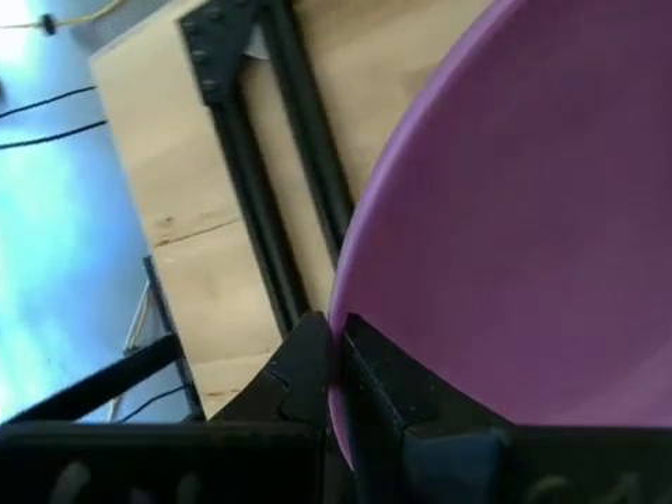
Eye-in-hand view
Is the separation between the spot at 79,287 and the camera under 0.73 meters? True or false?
false
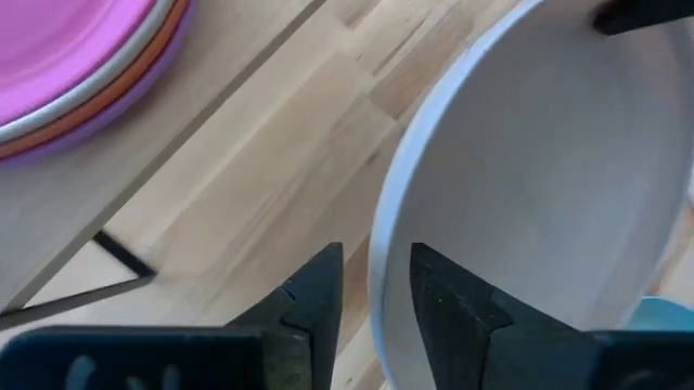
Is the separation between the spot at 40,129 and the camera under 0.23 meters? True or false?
true
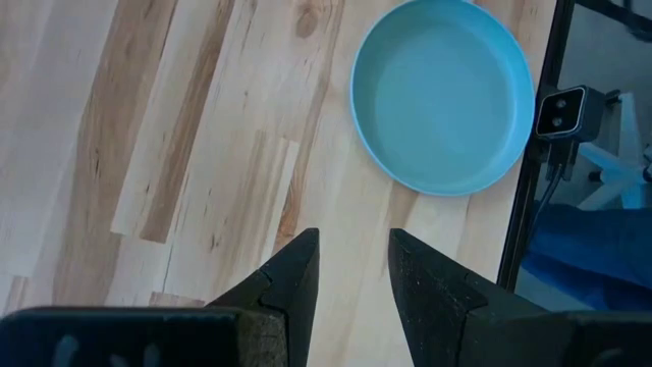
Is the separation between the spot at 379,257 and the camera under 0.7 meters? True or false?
true
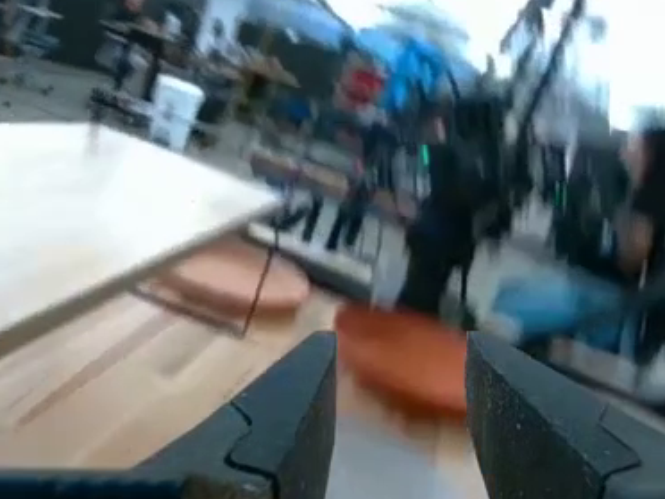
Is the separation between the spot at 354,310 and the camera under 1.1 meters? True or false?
true
